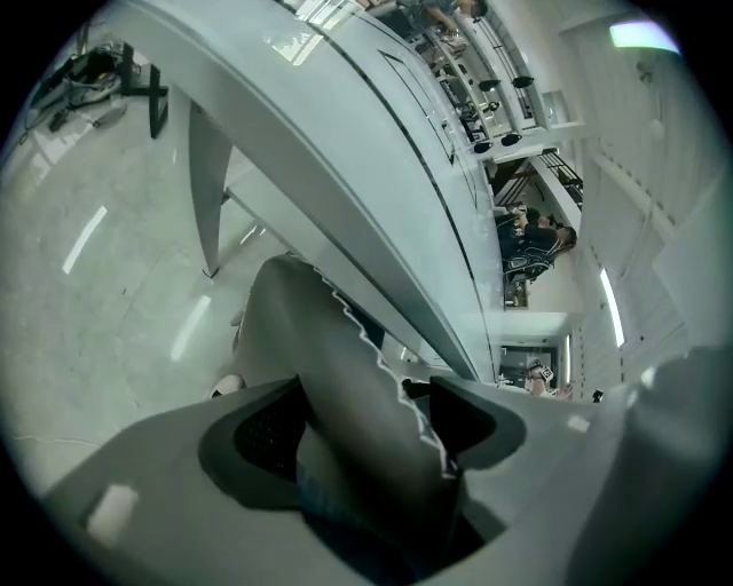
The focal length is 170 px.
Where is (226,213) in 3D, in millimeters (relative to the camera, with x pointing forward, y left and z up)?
(560, 581, 339)

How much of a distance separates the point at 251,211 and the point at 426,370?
1.980 feet

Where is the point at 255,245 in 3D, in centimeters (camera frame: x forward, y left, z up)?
(65.7, 47.8, 21.5)

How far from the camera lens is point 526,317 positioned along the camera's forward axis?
3378 millimetres

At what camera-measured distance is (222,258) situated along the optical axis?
0.56 metres

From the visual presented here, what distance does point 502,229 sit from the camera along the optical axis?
1.44 m

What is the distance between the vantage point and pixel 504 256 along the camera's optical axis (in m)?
1.42

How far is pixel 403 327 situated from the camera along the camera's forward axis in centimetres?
40.8

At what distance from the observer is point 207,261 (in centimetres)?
34.4

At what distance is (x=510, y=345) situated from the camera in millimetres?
4546

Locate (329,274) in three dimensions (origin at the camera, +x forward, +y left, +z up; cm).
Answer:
(26.5, 5.9, 3.3)

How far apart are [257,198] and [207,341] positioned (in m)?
0.65

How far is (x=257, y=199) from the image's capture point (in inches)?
7.31

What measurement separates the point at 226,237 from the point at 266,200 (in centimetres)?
58.2

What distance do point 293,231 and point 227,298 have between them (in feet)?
1.90

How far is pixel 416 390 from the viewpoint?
1248 millimetres
